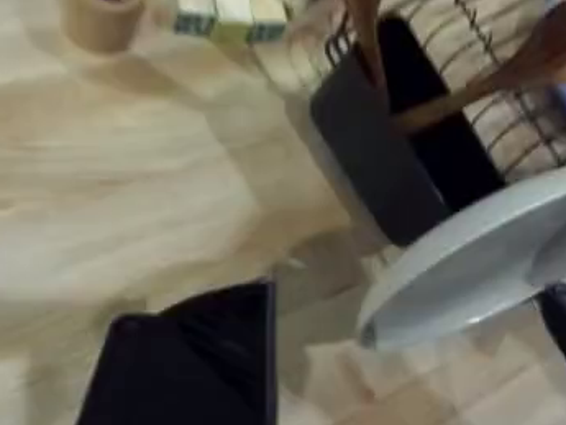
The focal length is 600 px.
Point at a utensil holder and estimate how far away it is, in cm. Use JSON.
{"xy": [102, 18], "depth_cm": 41.3}
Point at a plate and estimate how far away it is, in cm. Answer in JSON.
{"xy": [509, 246], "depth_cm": 33.3}
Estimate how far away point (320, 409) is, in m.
0.461
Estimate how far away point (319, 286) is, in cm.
48.4
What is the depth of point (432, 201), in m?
0.400
